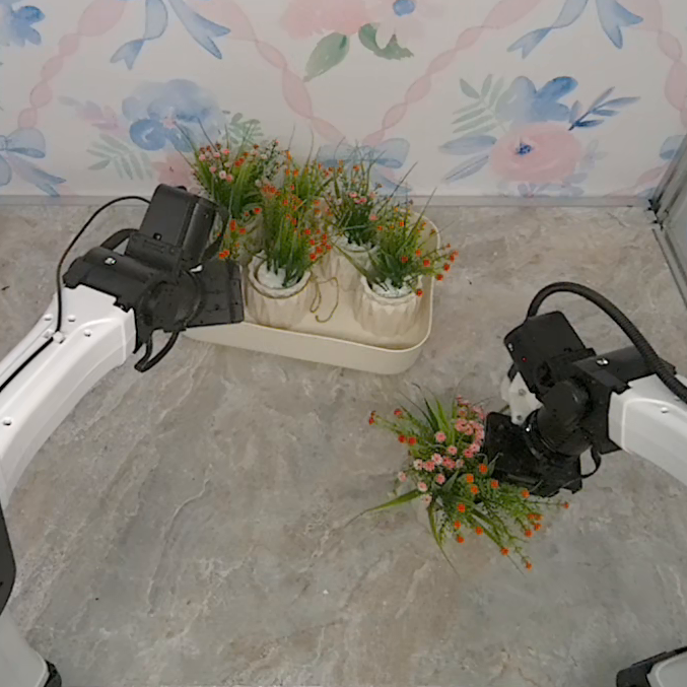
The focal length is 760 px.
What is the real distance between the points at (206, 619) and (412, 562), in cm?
24.3
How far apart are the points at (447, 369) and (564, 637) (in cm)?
35.0
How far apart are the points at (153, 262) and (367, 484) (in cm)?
44.3
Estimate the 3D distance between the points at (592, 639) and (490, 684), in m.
0.126
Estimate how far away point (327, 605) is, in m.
0.848
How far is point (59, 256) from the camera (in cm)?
117.0
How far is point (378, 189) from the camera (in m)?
1.058
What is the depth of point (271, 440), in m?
0.966
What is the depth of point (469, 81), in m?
1.101
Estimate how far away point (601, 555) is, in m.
0.879
